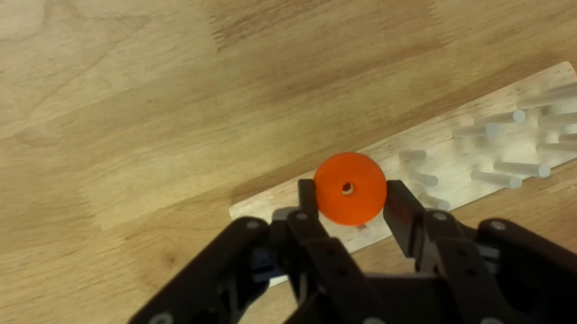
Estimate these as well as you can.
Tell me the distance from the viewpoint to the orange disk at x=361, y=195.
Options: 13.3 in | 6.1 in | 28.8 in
6.1 in
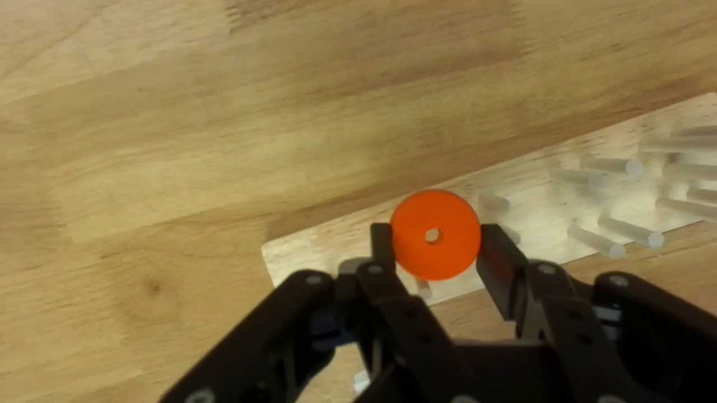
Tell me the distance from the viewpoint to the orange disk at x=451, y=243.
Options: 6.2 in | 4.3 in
6.2 in
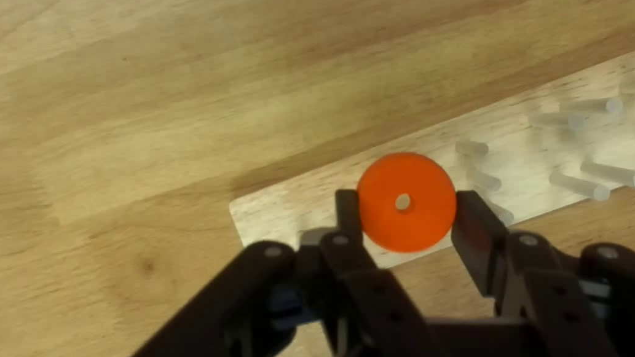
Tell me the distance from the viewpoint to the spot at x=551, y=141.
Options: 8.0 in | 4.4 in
8.0 in
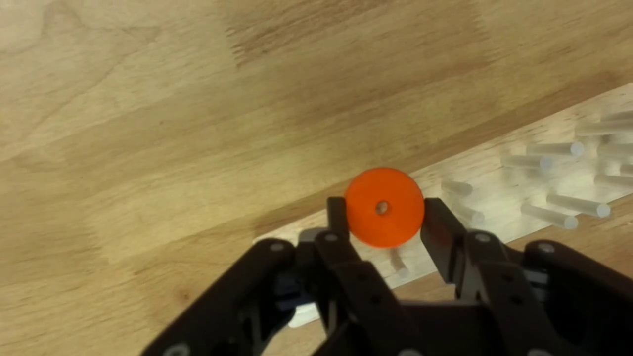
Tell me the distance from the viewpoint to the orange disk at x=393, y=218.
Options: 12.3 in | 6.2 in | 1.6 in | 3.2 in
6.2 in
